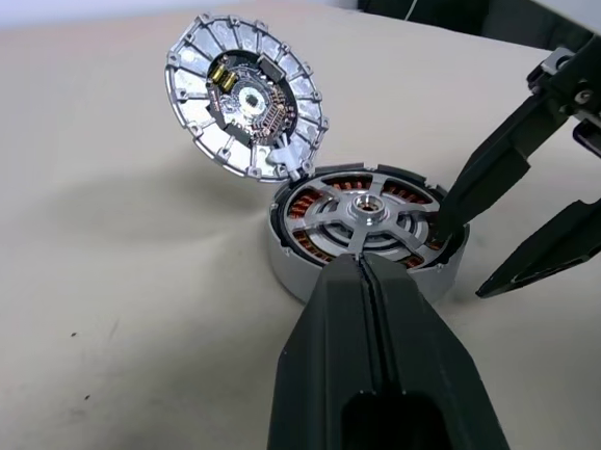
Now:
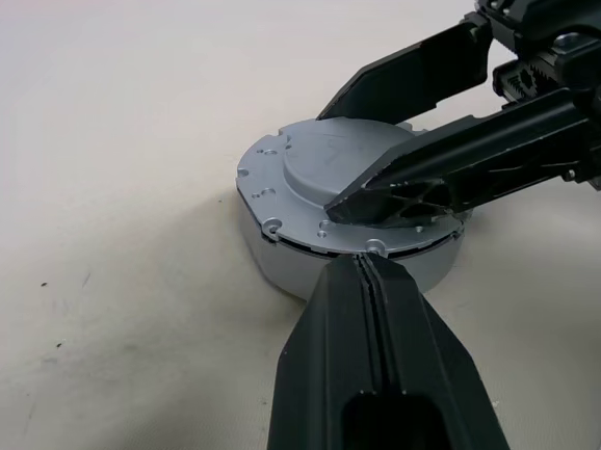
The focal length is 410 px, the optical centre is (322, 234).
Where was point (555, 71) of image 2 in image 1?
moved
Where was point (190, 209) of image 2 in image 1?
[196, 265]
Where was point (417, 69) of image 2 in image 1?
moved
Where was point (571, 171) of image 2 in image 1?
moved
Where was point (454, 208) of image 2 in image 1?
moved
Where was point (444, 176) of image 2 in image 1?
moved
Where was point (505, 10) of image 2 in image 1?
moved
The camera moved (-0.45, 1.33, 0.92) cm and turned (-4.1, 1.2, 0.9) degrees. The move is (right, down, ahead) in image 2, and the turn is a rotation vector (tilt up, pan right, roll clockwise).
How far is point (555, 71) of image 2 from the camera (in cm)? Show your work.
Match in image 1: it moved, so can't triangulate
Estimated depth ≈ 10.6 cm
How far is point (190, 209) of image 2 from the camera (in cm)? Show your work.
Match in image 1: (196, 265)
Lens distortion: small
Without the rotation = (196, 265) rotated by (4.1, -1.2, -0.9) degrees = (187, 238)
Parallax in y = 238 - 209 = 29 px
Pixels from centre = 238 - 234 = 4 px
Depth = (focal length × move down - pixels from centre × move ahead) / parallax = (410 × 1.33 - 4 × 0.92) / 29 = (545.3 - 3.68) / 29 = 541.62 / 29 = 18.7 cm
